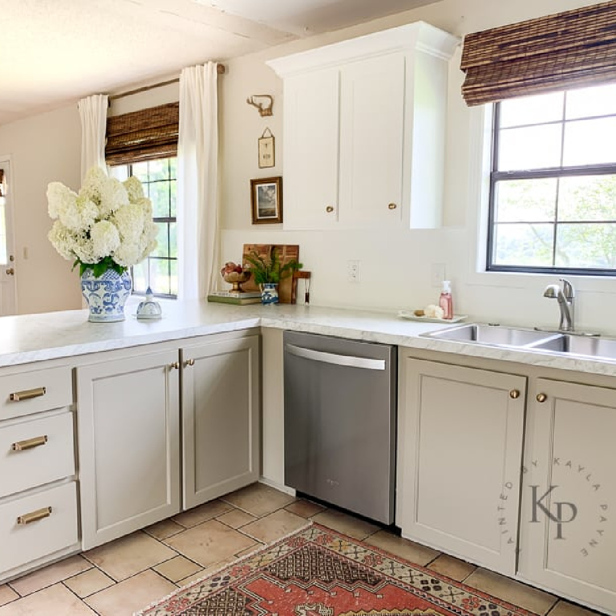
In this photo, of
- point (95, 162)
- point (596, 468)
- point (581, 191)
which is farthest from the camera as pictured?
point (95, 162)

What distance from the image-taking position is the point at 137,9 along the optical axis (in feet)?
9.92

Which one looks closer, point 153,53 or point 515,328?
point 515,328

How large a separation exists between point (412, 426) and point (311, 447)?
21.4 inches

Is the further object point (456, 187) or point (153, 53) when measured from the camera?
point (153, 53)

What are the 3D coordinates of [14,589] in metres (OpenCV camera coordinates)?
(-1.03, 0.99, 2.14)

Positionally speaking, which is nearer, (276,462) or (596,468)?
(596,468)

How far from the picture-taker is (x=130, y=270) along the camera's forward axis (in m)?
4.79

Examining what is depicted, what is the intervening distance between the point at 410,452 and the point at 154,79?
3237mm

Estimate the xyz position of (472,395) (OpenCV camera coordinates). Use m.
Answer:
(0.59, 0.31, 2.19)

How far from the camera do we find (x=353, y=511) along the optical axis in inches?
102

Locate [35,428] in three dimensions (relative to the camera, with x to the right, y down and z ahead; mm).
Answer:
(-947, 419, 2113)

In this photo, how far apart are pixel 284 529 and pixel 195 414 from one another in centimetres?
62

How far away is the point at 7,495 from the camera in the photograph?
81.4 inches

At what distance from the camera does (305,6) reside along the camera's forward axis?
114 inches

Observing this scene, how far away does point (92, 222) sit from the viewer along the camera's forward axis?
99.8 inches

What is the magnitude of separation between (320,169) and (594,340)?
4.70 ft

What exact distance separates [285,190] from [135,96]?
206 centimetres

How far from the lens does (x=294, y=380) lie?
275cm

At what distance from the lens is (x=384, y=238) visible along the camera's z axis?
307 centimetres

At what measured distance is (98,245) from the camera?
2.51m

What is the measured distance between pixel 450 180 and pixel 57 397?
191cm

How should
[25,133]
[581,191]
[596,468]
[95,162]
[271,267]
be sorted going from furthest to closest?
[25,133], [95,162], [271,267], [581,191], [596,468]
